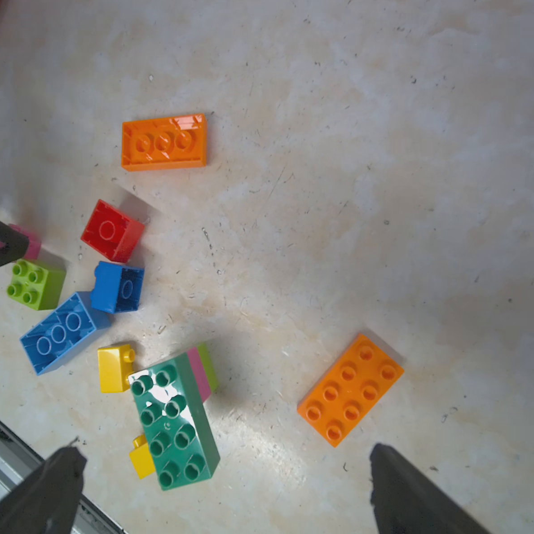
What does the blue square brick located at [117, 289] measure across?
A: 0.9 centimetres
B: 3.2 centimetres
C: 1.3 centimetres
D: 2.1 centimetres
B: 3.2 centimetres
Is the yellow square brick located at [114, 357]'s width bigger than 1 centimetre?
A: Yes
B: No
A: Yes
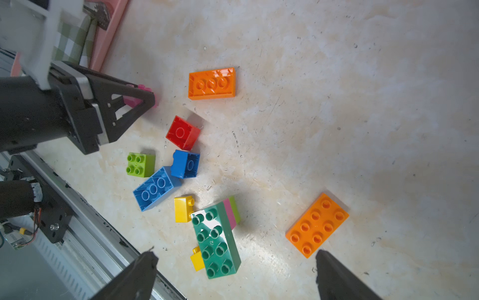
What does the green long brick located at [220, 254] measure across?
A: 2.1 centimetres
B: 5.9 centimetres
C: 3.5 centimetres
D: 1.2 centimetres
C: 3.5 centimetres
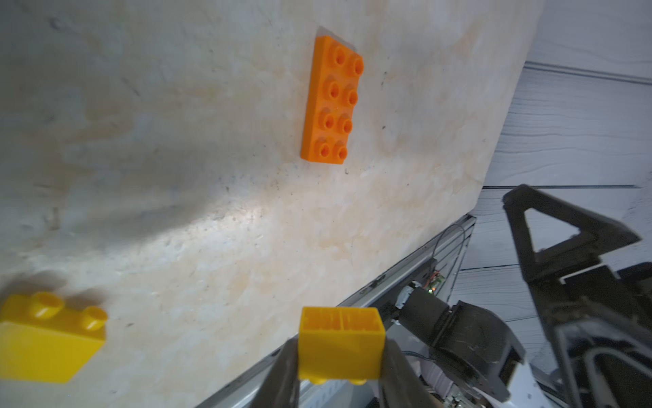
What does the yellow brick located at [340, 333] measure across?
A: 3.1 centimetres
B: 1.8 centimetres
C: 1.1 centimetres
A: 3.1 centimetres
